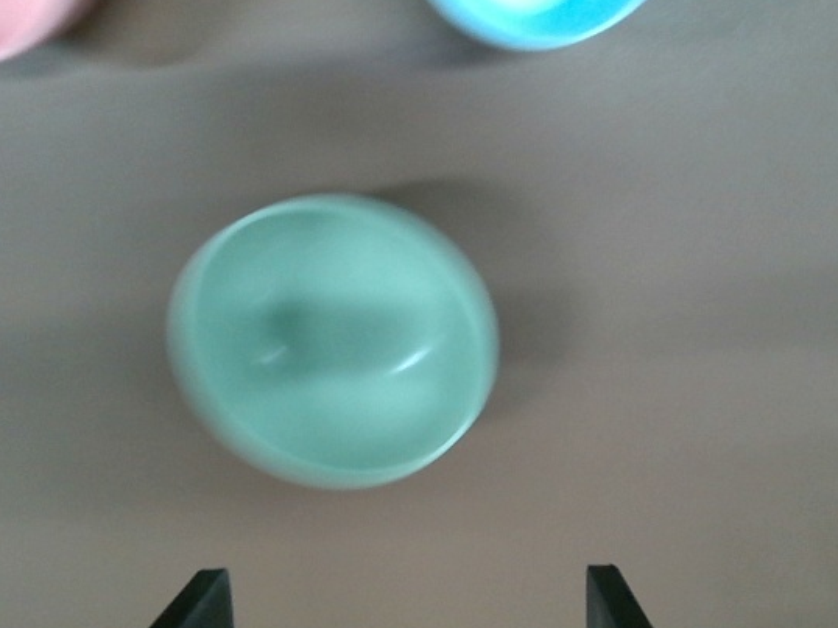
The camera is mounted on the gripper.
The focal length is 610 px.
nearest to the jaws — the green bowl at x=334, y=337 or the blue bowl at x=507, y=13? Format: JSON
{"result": "green bowl"}
